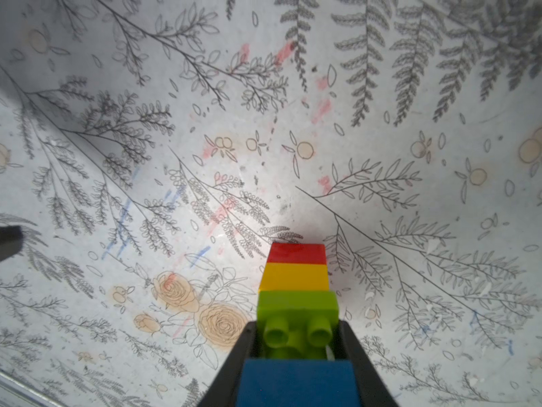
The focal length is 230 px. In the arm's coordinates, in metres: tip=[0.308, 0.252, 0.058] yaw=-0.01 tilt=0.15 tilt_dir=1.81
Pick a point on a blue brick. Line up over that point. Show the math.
Blue brick: at (297, 382)
Going straight down, the gripper lands at: (298, 333)
Error right in the picture ≈ 0.001 m
Error up in the picture ≈ 0.014 m, after correcting for the viewing angle (in raw pixels, the point is below the landing spot)
Picture right, in the arm's axes = (cos(yaw), sin(yaw)) = (cos(-0.01), sin(-0.01)) = (1.000, -0.010)
Picture up, in the arm's axes = (-sin(yaw), cos(yaw)) = (0.010, 1.000)
Move = error right · picture right + error up · picture up = 0.001 · (1.000, -0.010) + 0.014 · (0.010, 1.000) = (0.001, 0.014) m
New position = tip + move = (0.308, 0.252) + (0.001, 0.014) = (0.309, 0.266) m
Length of the move = √(0.001² + 0.014²) = 0.014 m
Lined up to begin with (within 0.02 m)? 0.014 < 0.02, so yes
